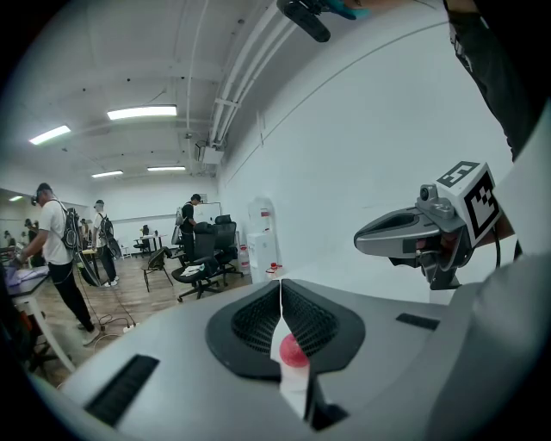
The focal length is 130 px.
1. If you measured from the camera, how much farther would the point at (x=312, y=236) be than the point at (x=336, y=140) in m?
0.3 metres
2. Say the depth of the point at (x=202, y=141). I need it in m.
2.7 metres
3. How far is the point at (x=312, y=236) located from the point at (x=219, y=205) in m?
4.5 metres
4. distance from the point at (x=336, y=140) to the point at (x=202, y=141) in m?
3.3 metres
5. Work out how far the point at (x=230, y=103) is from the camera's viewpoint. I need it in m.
1.5 metres
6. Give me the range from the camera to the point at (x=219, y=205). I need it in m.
4.8 metres
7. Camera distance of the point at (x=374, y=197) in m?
0.7 metres
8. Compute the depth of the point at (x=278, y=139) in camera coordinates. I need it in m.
1.4 metres
